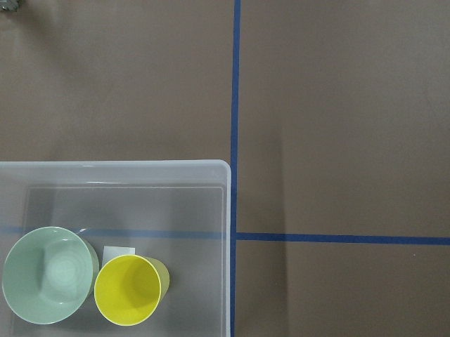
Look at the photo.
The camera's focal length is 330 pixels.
Input: Quick check: width of the mint-green bowl? A rough figure will do.
Output: 115 millimetres
Input: What is the depth value of the yellow cup? A rough figure will do.
Output: 442 millimetres
Input: Any idea how far the yellow cup seen at (x=131, y=283) is from the mint-green bowl seen at (x=50, y=268)? A rough figure will do.
Output: 120 millimetres
Input: How far does the mint-green bowl lie from the point of view of this shot? A rough figure will do.
Output: 458 millimetres
